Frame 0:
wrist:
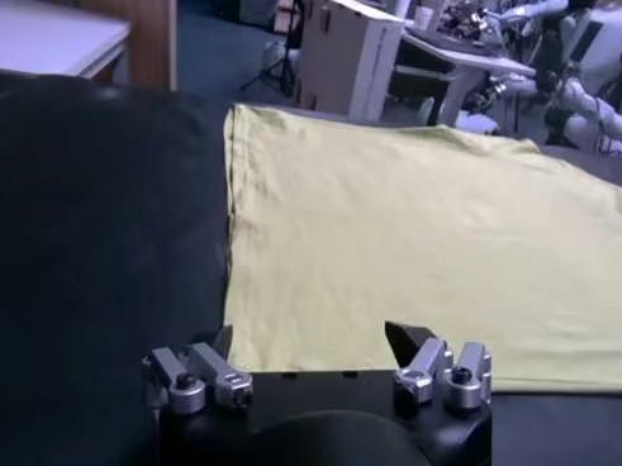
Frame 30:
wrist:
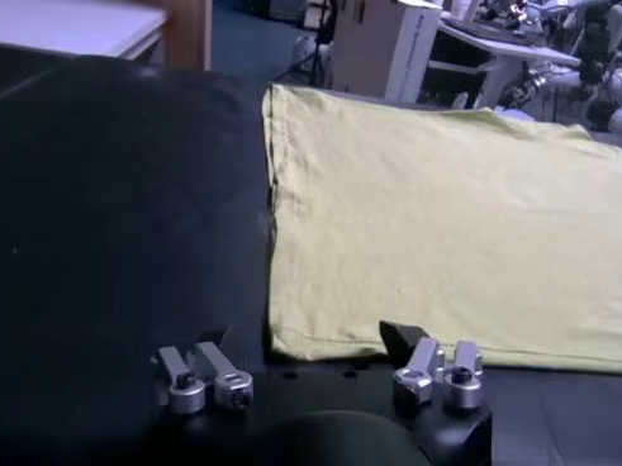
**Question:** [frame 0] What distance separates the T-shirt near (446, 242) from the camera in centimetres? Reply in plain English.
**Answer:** About 41.5 centimetres from the camera.

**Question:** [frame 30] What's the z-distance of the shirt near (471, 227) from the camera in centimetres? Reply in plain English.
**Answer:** Depth: 37.9 centimetres.

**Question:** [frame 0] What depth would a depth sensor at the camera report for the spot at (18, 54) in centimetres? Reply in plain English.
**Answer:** The depth is 65.7 centimetres.

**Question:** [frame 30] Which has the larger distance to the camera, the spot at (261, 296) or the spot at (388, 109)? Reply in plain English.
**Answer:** The spot at (388, 109) lies farther out.

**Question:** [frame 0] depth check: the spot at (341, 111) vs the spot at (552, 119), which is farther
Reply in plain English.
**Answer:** That would be the spot at (552, 119).

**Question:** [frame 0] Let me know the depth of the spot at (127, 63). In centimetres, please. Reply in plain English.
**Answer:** I'd estimate 110.5 centimetres.

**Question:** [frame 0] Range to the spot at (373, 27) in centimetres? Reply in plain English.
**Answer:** It's roughly 119.3 centimetres from the lens.

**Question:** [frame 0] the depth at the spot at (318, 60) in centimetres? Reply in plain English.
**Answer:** Roughly 160.3 centimetres.

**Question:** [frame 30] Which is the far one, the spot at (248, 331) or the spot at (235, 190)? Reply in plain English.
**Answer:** It's the spot at (235, 190).

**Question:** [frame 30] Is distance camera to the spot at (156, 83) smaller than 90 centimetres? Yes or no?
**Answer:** Yes

